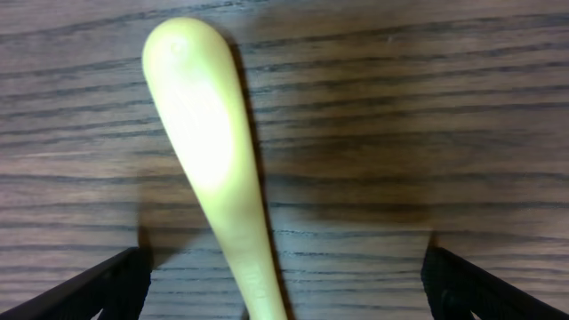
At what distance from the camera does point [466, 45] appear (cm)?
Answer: The camera is 7.0 cm from point [466, 45].
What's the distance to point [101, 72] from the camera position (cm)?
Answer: It's 7.5 cm away.
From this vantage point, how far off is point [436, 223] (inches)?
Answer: The camera is 3.5 in from point [436, 223].
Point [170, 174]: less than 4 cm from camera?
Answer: no
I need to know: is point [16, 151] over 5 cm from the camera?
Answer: yes
